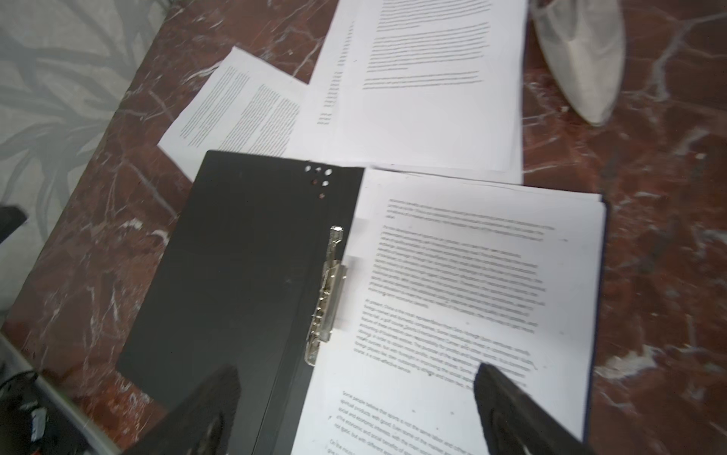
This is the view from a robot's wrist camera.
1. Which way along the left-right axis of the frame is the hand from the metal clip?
right
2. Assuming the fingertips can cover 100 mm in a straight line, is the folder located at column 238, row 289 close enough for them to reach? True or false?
false
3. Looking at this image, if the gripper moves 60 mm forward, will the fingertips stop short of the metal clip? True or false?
true
